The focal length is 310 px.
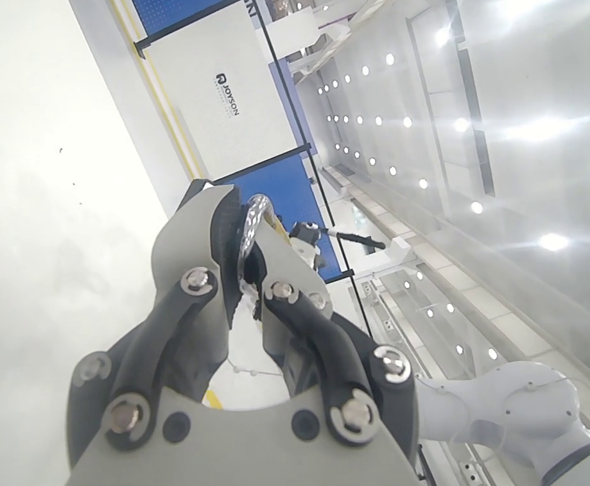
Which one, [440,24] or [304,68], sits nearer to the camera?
[440,24]

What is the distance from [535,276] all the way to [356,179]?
4042 millimetres

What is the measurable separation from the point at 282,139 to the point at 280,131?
82mm

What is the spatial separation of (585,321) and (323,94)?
6.123 meters

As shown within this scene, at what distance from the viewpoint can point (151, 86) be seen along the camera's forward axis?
2548mm

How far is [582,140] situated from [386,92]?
3560 mm

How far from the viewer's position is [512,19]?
319.0cm

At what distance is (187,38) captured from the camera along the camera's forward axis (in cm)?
240.7

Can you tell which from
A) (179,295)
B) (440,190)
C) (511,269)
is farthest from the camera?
(440,190)

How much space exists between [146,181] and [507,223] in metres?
5.432

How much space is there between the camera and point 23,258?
0.254 meters

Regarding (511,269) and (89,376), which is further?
(511,269)

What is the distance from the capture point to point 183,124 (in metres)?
2.749

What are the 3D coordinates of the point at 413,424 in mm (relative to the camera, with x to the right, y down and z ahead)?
(26, 40, 73)

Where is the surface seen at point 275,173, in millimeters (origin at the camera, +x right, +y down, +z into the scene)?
(-190, -698, 3046)

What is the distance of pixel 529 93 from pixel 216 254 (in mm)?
4623

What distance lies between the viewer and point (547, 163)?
3734 millimetres

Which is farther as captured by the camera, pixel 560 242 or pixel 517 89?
pixel 560 242

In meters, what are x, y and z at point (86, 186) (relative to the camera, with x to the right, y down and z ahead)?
(-0.279, -0.075, 0.371)

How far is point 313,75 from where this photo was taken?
22.770 ft

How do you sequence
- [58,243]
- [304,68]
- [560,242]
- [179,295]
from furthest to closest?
1. [304,68]
2. [560,242]
3. [58,243]
4. [179,295]

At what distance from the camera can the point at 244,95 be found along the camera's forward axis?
266.5cm

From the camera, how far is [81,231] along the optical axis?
34.3 cm
